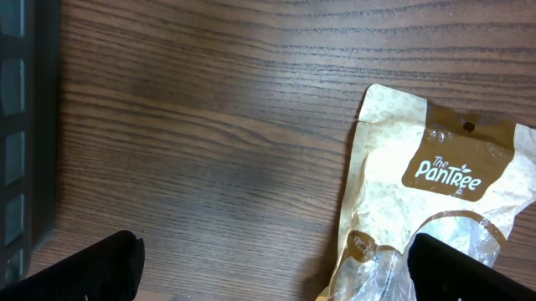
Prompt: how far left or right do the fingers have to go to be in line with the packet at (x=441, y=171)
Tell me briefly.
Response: Roughly 0.124 m to the right for the packet.

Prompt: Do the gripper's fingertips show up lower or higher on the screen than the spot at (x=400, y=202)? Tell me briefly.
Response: The gripper's fingertips are lower in the image.

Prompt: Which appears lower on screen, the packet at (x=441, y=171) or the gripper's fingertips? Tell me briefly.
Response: The gripper's fingertips are lower in the picture.

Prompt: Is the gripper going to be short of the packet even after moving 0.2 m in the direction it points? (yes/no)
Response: No

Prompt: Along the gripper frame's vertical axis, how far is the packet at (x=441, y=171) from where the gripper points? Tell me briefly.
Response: Shift 0.026 m down.

